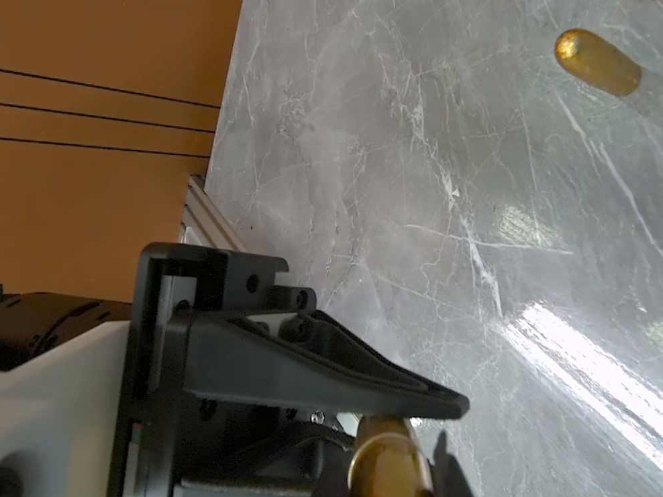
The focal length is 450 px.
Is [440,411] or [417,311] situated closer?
[440,411]

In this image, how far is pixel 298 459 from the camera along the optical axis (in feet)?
0.512

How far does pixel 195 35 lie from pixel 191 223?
24.0cm

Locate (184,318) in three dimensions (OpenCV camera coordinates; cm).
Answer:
(-4.2, 1.9, 14.3)

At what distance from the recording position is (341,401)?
0.429ft

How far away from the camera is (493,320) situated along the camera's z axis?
0.296 metres

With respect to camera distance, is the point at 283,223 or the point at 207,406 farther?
the point at 283,223

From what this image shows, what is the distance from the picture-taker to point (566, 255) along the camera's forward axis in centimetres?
25.3

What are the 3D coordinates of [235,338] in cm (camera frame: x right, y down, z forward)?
(-2.6, 2.4, 13.7)

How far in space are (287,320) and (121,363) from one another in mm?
55

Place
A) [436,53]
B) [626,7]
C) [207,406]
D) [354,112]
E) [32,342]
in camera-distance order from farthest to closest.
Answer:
1. [354,112]
2. [436,53]
3. [626,7]
4. [32,342]
5. [207,406]

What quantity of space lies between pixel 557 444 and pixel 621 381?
0.057m

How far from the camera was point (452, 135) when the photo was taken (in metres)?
0.315

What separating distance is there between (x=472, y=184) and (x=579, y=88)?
0.089 metres

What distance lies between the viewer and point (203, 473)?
0.141 metres

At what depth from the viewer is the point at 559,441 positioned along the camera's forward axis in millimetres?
264

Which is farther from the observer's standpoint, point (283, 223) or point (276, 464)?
point (283, 223)

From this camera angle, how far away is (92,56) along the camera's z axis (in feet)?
1.819

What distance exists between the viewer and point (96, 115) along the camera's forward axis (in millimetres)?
589

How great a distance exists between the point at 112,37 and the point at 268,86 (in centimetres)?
19.5

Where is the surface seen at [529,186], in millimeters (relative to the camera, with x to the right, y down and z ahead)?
(126, -37, 269)

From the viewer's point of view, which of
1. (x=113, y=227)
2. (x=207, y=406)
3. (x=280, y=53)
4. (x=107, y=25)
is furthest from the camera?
(x=113, y=227)

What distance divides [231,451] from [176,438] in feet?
0.075
